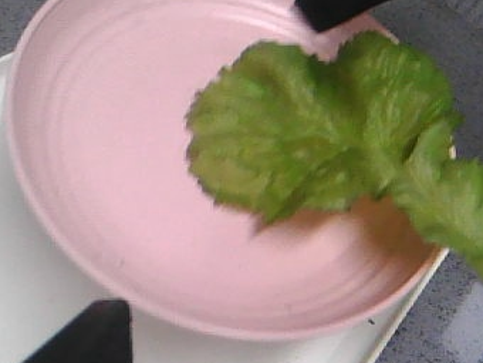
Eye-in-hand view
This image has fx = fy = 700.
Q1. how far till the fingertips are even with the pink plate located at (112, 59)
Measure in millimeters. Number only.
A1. 229

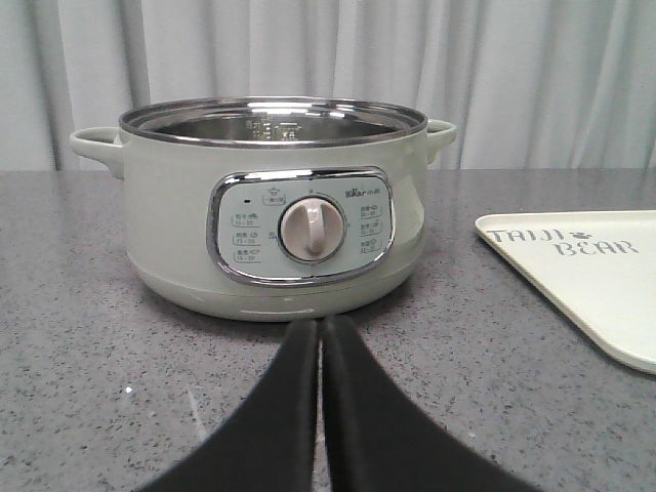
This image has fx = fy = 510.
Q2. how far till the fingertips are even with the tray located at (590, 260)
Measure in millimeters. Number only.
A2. 309

